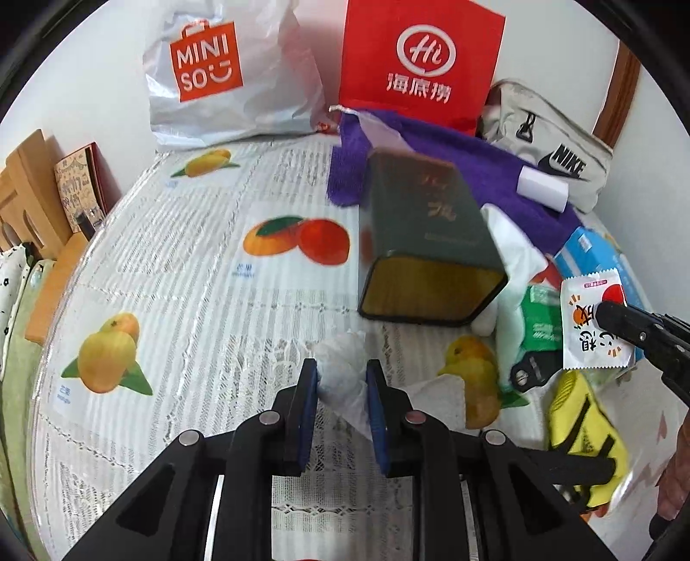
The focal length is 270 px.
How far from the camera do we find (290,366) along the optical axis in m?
0.145

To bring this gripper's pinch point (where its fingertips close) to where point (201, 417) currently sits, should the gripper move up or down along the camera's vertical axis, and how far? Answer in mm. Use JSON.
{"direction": "down", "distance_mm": 29}

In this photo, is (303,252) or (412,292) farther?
(303,252)

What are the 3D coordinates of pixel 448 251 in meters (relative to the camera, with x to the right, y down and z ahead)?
(0.053, -0.024, 0.122)

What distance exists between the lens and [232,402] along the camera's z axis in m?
0.128

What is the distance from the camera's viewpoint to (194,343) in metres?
0.144

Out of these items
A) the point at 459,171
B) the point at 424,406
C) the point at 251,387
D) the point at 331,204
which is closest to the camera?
the point at 424,406

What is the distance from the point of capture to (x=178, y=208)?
0.212 meters

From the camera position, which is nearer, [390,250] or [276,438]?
[276,438]

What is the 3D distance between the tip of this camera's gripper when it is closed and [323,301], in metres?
0.054

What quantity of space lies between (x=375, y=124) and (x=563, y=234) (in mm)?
257

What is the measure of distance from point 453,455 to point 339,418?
8.0 centimetres

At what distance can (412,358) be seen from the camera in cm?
15.5

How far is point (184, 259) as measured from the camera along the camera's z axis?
0.179m

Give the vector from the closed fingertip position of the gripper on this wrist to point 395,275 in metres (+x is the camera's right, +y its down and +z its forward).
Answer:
(0.027, -0.047, 0.000)

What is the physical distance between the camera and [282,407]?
0.284 feet

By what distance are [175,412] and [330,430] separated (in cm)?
8.8

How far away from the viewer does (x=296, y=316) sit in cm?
16.3

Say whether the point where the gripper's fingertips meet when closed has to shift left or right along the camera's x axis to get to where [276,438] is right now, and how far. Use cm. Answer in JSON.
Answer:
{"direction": "left", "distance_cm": 2.0}

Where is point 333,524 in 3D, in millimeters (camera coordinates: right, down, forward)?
(-4, 112, 97)

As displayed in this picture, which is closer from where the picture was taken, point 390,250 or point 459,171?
point 390,250

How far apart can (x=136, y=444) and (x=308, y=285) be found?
153mm

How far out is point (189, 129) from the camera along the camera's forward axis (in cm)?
25.3

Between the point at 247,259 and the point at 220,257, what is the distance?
0.072 ft

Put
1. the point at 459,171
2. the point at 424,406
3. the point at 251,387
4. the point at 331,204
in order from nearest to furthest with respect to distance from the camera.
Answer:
the point at 424,406
the point at 251,387
the point at 459,171
the point at 331,204

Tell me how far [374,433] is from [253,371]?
0.082 m

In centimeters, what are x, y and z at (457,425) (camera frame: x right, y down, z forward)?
(5.3, 5.8, 10.4)
